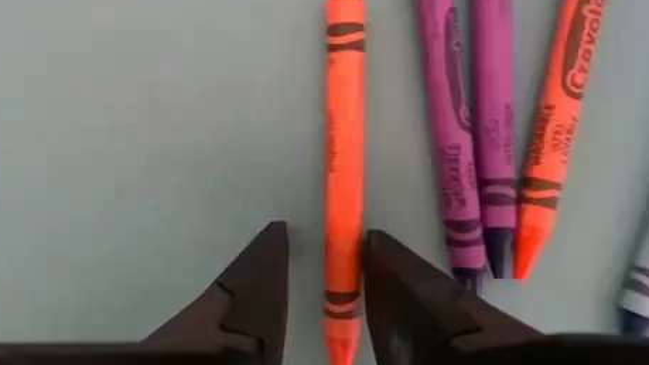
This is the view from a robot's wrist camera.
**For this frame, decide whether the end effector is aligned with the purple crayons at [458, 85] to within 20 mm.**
No

